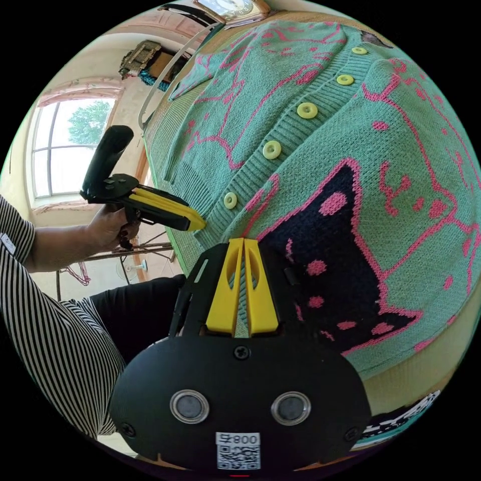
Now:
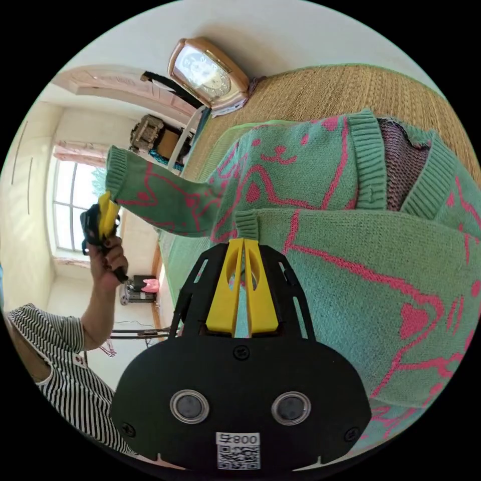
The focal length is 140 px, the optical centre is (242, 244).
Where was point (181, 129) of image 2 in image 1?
[176, 51]
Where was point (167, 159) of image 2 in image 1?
[155, 78]
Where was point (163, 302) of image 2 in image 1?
[142, 233]
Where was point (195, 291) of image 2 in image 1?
on the gripper
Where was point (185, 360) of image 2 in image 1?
on the gripper
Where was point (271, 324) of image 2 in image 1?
on the gripper
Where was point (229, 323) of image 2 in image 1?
on the gripper
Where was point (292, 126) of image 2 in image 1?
out of view
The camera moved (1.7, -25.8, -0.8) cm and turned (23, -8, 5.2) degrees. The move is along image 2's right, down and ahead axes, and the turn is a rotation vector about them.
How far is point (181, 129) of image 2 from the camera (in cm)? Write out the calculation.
Match in image 1: (176, 51)
Lens distortion: too large to triangulate
Depth ~ 133.3 cm
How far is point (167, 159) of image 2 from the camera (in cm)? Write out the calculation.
Match in image 1: (155, 78)
Lens distortion: too large to triangulate
Depth ~ 155.2 cm
